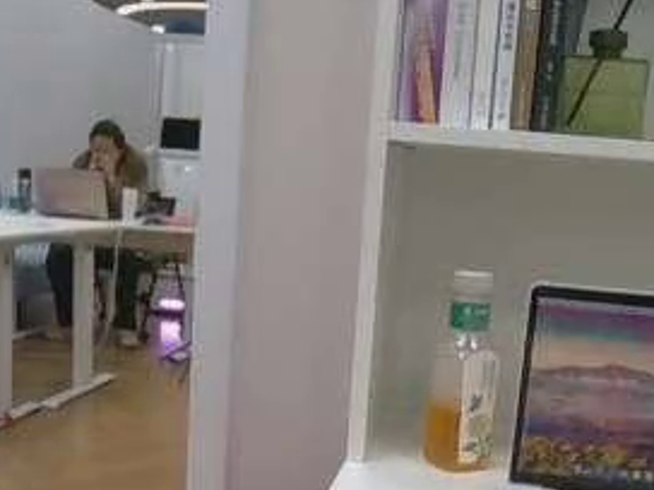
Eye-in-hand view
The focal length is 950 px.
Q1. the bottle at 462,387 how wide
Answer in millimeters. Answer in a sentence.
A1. The real-world width of the bottle at 462,387 is close to 63 millimeters.

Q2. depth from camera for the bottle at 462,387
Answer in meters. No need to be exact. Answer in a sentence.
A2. Seen from the camera, the bottle at 462,387 lies at a depth of 0.95 meters.

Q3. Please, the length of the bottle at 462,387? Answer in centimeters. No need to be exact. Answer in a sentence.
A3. At full length, the bottle at 462,387 measures close to 20 centimeters.

